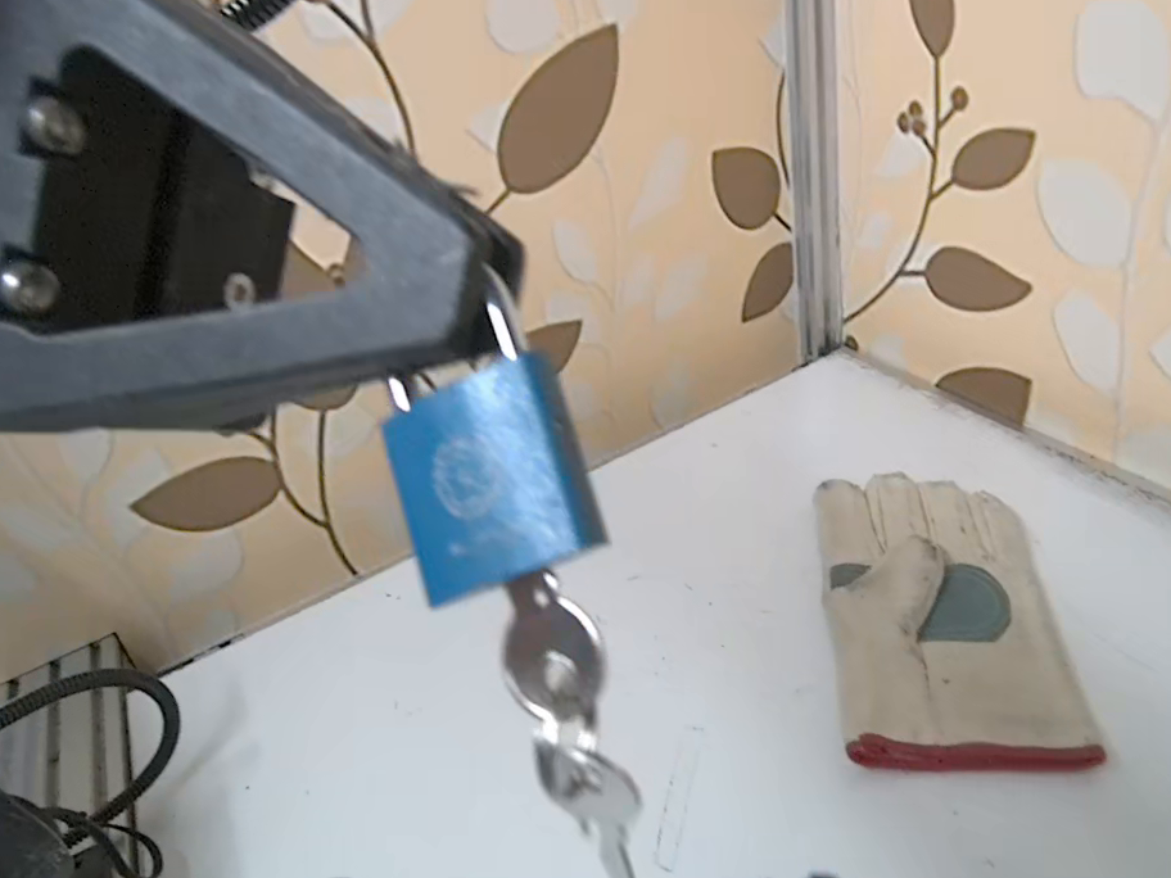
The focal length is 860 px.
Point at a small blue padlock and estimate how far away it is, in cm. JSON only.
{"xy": [487, 458], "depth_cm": 10.5}
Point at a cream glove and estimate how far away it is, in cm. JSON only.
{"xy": [949, 651], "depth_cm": 52.8}
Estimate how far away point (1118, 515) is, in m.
0.619
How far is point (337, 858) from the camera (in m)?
0.495
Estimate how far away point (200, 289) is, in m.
0.143
